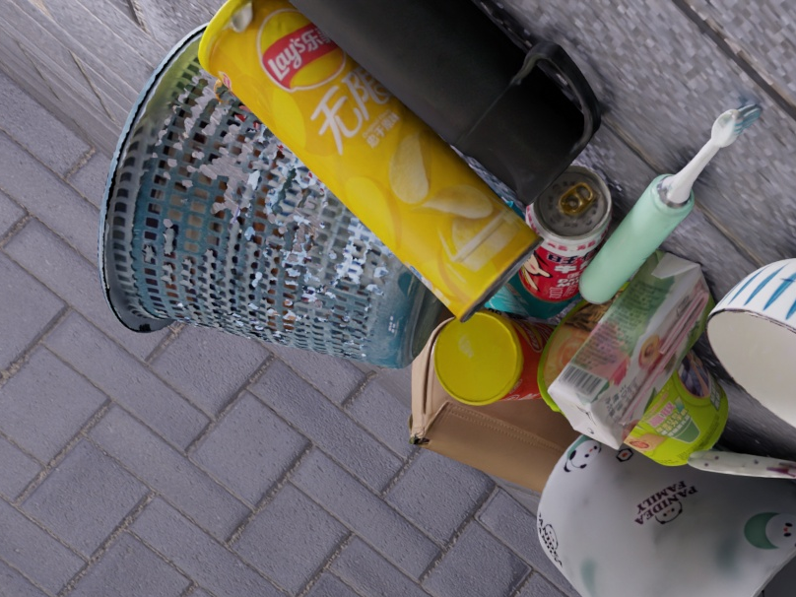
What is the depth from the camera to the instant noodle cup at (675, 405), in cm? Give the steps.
Edges: (537, 387), (723, 388)
Real size across the line of sight ≈ 14.1 cm
Apparent size = √((723 - 537)² + (388 - 387)²) = 186 px
Focal length ≈ 900 px
Distance from the camera = focal length × real size / apparent size = 900 × 14.1 / 186 = 68.2 cm
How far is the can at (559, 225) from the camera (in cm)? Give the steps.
Edges: (591, 169), (531, 295)
Real size across the line of sight ≈ 9.4 cm
Apparent size = √((591 - 531)² + (295 - 169)²) = 140 px
Distance from the camera = focal length × real size / apparent size = 900 × 9.4 / 140 = 60.4 cm
